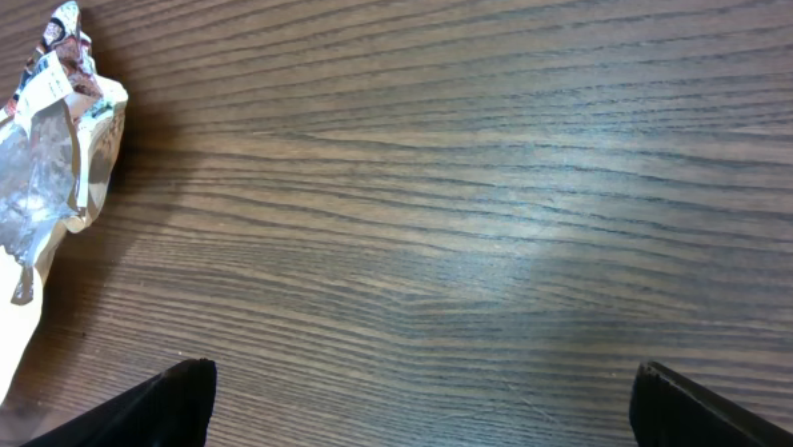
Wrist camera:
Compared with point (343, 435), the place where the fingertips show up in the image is higher.
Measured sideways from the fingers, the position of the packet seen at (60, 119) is 18.1 centimeters left.
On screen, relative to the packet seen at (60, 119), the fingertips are lower.
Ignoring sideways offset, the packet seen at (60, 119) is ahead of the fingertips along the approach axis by 14.4 centimeters.
